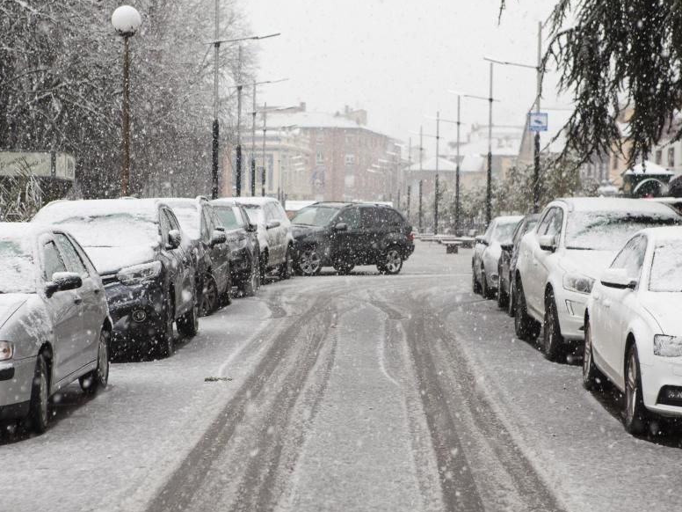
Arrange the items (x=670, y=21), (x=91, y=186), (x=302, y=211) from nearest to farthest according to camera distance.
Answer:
(x=670, y=21), (x=302, y=211), (x=91, y=186)

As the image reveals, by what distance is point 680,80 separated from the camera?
43.7 feet

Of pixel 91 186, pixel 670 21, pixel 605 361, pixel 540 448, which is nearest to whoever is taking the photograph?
pixel 540 448

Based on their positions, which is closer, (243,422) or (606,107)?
(243,422)

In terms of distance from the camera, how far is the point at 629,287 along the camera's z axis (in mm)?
8562

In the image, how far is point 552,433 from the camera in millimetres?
8135

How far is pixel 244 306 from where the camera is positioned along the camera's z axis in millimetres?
18745

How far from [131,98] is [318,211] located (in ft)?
34.1

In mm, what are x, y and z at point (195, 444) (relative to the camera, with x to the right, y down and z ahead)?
(-993, 1287, 7535)

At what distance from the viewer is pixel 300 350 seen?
12.8 metres

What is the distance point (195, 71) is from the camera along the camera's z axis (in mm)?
48701

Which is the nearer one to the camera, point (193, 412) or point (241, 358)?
point (193, 412)

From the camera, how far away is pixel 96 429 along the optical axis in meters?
8.16

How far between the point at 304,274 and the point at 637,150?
47.9 ft

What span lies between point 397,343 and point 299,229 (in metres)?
14.5

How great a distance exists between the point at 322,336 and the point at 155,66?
24.9m

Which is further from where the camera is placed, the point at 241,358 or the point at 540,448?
the point at 241,358

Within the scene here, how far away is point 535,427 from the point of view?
8368 mm

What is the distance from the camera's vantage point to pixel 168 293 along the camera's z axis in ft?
40.0

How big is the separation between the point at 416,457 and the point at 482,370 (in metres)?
4.27

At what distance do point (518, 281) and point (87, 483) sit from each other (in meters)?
8.73

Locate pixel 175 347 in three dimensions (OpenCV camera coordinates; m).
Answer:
(-1.99, 1.10, 13.21)

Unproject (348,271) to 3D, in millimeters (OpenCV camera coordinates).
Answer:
(196, 405, 29091)
